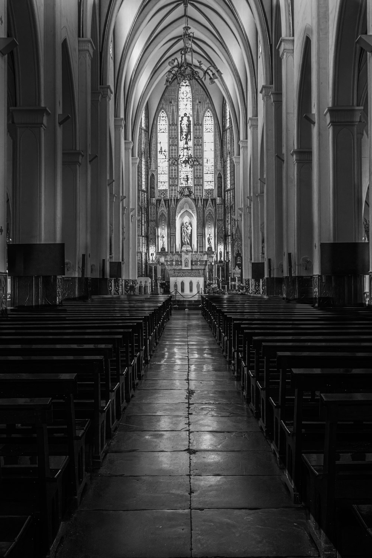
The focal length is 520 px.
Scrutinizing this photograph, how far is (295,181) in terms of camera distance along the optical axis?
1425cm

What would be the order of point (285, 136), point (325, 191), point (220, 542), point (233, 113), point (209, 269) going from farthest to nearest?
point (209, 269)
point (233, 113)
point (285, 136)
point (325, 191)
point (220, 542)

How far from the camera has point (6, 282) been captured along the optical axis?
777cm

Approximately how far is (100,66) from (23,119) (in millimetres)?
9359

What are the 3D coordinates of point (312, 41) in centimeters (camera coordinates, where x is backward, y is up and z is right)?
(-1195, 551, 293)

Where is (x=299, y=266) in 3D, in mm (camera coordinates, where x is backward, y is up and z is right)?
(-13758, 333, 3034)

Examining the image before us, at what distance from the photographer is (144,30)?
2655 centimetres

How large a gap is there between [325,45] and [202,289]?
699 inches

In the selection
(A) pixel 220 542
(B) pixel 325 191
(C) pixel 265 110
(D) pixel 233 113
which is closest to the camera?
(A) pixel 220 542

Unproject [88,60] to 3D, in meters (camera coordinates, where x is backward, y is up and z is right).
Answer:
(-15.23, 6.47, -2.88)

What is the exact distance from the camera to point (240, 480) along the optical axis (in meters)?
3.00

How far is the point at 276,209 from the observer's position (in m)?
17.9

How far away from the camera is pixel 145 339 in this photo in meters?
7.80

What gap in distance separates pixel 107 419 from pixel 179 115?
39.2 metres

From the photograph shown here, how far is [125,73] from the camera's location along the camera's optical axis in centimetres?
2498

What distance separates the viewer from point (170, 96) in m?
40.3

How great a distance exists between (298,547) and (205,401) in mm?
2846

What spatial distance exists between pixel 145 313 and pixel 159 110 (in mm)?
35522

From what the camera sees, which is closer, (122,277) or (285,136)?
(285,136)

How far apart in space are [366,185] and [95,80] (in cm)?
1125

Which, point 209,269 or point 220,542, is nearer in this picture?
point 220,542

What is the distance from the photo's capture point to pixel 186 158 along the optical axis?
3516cm

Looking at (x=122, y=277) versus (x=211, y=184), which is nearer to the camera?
(x=122, y=277)
